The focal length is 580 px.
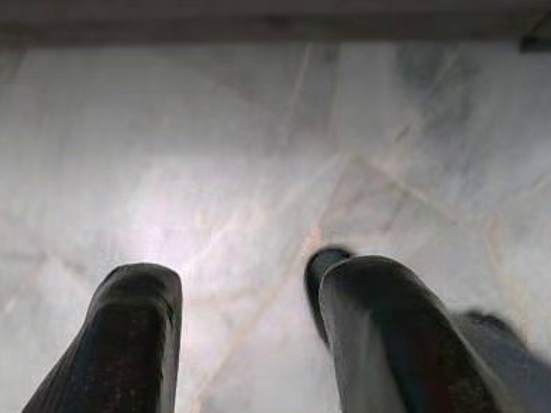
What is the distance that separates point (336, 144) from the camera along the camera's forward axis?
65.1cm

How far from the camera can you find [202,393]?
2.115 ft

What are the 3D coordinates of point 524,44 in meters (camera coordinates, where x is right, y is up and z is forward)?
(0.256, 0.166, 0.635)

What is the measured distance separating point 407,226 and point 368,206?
4.7 centimetres

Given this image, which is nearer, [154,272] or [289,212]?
[154,272]

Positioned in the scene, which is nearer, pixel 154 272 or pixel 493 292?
pixel 154 272

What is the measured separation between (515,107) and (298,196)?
246mm

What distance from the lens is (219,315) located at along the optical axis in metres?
0.65

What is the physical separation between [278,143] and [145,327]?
0.59m

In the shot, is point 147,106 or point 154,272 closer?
point 154,272

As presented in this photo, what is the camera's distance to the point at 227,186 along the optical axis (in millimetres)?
656

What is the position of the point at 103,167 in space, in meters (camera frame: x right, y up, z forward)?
(-0.205, 0.047, 0.670)

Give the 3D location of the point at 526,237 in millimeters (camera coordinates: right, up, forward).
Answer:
(263, -34, 632)

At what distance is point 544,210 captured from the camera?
2.077 feet

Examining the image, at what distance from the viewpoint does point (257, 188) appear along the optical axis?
653mm

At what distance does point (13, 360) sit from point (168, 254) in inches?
9.42

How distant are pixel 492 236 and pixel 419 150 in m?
0.12

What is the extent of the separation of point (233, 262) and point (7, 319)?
29.2 centimetres

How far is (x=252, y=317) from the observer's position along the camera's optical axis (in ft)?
2.12

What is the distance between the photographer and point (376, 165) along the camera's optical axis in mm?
647

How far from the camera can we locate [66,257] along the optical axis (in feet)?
2.19
